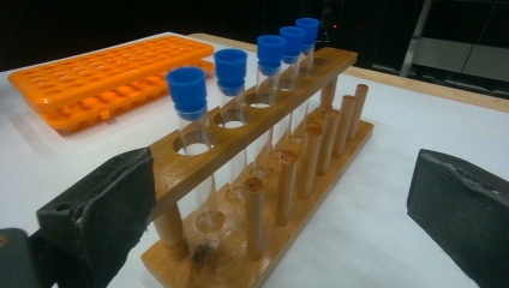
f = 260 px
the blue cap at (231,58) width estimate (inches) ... 0.5
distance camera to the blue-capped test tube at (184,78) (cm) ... 11.5
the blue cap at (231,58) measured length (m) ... 0.023
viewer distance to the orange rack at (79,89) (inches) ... 11.2
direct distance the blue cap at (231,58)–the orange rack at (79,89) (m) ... 0.239
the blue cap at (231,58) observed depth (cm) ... 13.0
